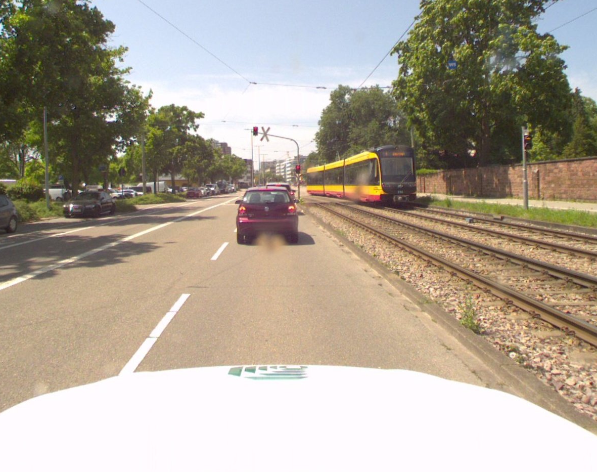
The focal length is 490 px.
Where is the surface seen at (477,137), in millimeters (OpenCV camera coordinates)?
(13262, -7380, 37302)

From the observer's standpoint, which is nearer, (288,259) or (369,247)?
(288,259)

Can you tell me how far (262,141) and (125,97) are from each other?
40.2 feet

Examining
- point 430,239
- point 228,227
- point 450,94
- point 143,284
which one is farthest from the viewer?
point 450,94

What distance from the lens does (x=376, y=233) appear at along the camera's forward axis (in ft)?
48.9

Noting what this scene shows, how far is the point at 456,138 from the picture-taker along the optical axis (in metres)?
36.1

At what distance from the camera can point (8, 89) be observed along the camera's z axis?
814 inches

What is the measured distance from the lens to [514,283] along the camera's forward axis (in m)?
7.87

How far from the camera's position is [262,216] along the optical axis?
40.2 ft

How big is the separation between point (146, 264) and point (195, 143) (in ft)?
174

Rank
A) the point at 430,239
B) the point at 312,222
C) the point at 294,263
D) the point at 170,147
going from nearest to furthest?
the point at 294,263 < the point at 430,239 < the point at 312,222 < the point at 170,147

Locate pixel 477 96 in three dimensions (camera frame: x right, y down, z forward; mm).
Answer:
(12309, -9637, 34281)

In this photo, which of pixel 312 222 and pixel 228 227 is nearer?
pixel 228 227

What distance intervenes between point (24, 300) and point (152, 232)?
9.34 metres

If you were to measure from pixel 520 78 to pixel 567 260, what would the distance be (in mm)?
24642

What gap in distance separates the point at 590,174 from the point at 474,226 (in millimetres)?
11213

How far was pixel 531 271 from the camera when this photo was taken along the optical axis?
8.94 m

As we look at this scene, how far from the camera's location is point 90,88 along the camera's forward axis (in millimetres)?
23649

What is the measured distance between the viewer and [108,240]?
1364 cm

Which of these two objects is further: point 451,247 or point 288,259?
point 451,247

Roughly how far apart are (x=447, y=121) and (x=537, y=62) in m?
6.21

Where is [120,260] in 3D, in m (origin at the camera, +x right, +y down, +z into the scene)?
(-3.72, 0.49, 9.95)

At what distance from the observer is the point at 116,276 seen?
26.8 feet
